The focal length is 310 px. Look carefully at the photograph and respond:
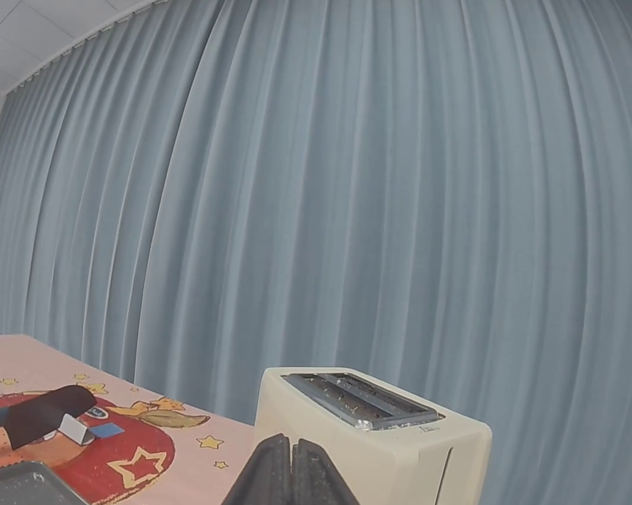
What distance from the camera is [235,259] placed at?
44.01 inches

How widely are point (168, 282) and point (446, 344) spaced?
1070mm

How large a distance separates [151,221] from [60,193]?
95.5 cm

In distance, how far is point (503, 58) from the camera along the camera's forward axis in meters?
1.007

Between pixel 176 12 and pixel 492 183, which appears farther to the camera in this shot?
pixel 176 12

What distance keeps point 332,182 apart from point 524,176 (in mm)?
671

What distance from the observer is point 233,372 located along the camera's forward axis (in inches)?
41.07

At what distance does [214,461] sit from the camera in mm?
353

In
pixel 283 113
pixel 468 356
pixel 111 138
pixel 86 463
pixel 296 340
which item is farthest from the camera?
pixel 111 138

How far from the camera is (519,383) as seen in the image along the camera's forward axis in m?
0.832

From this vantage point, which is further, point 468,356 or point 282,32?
point 282,32

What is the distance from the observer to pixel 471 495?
0.180 meters

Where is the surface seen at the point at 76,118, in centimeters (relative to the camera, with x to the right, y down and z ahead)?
(-159.7, -95.5, 166.1)

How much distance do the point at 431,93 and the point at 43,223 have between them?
2280mm

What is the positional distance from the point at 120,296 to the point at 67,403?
1.054 metres

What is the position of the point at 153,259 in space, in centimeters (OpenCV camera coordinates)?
(-67.7, 1.8, 119.0)

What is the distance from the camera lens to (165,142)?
51.90 inches

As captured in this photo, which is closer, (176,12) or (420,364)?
(420,364)

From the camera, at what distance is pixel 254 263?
110.9 centimetres

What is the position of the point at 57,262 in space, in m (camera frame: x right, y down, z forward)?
(-1.512, 0.027, 1.452)

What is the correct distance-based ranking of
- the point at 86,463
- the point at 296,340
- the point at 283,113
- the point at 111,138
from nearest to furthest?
the point at 86,463 → the point at 296,340 → the point at 283,113 → the point at 111,138

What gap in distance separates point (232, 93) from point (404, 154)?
2.624 feet

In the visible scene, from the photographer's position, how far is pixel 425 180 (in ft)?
3.273
